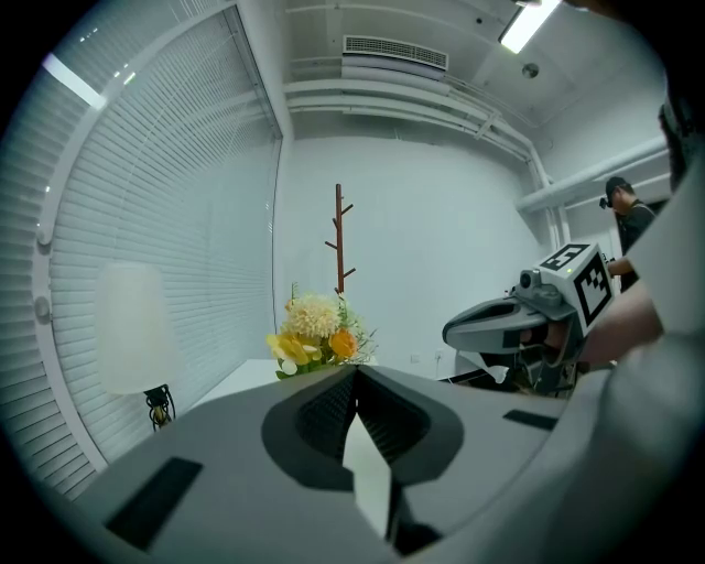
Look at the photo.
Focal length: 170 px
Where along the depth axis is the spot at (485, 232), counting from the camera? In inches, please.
60 in
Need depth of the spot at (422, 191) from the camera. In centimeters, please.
147 cm
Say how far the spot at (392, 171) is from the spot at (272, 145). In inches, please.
44 in
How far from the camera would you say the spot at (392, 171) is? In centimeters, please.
146 cm
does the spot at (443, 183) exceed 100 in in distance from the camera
no
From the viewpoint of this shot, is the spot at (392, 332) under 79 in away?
yes
